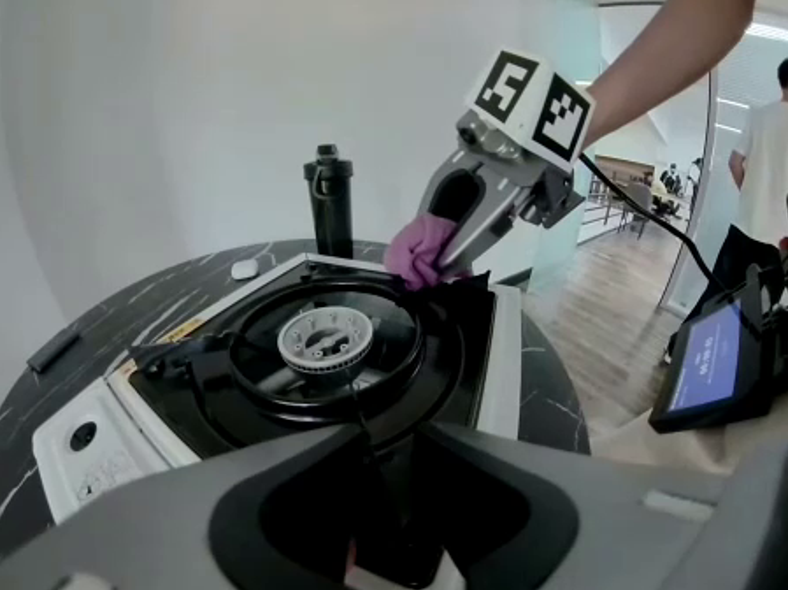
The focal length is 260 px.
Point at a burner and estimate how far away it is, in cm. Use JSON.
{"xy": [322, 343], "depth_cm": 18.8}
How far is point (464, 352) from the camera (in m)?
0.17
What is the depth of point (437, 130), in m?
1.03
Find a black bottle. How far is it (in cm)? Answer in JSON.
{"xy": [330, 202], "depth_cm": 45.2}
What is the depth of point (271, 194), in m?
0.82
